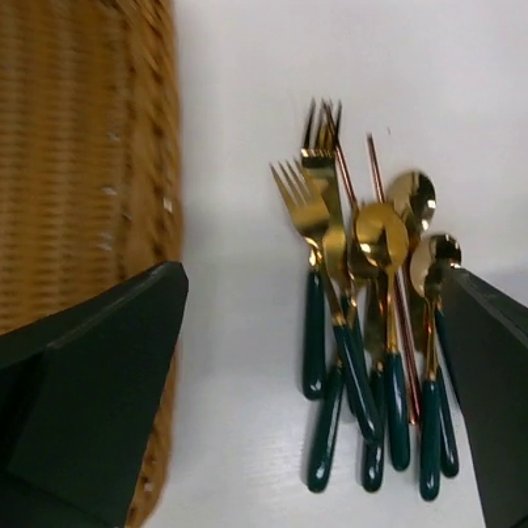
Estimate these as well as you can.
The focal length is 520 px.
1. Pretend the robot grabs the fork @ (x=299, y=190) and brings it to the wicker tray @ (x=46, y=98). Does the gripper carry it left or right in the frame?
(A) left (B) right
(A) left
2. Will moving the gripper forward by 14 inches overshoot the fork @ (x=299, y=190) at the fingertips?
(A) Yes (B) No
(A) Yes
3. which way does the fork @ (x=299, y=190) move in the image to get to the wicker tray @ (x=46, y=98), up or down?
(A) down (B) up
(B) up
